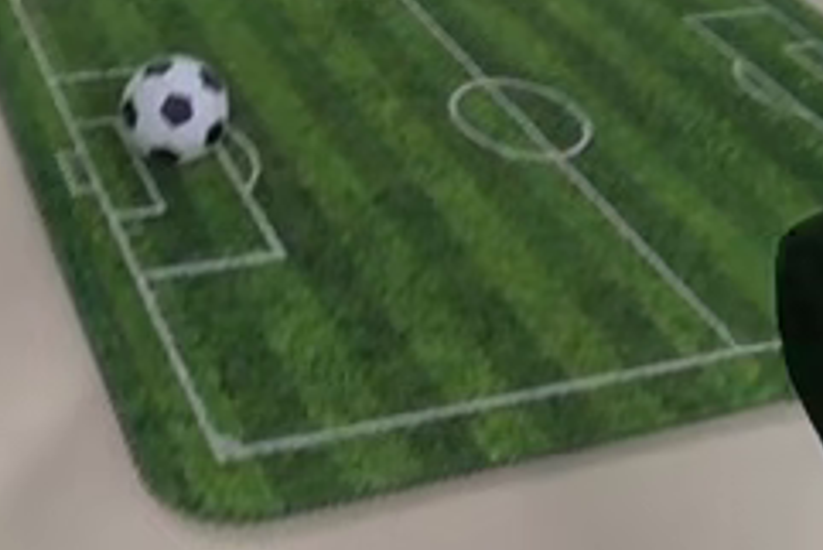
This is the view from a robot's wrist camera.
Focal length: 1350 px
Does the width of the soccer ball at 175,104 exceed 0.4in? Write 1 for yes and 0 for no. 1
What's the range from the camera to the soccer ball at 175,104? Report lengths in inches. 11.1in, roughly.
